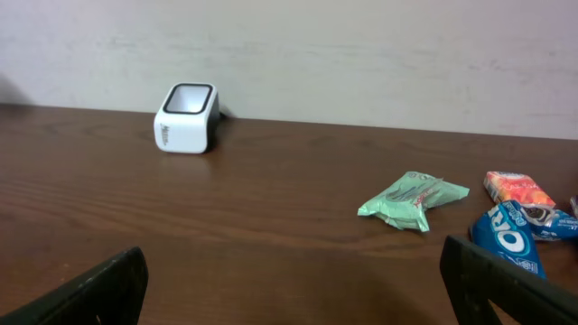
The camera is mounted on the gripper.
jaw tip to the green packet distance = 30 cm.
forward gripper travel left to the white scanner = 37 cm.
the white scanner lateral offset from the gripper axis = 16 cm to the left.
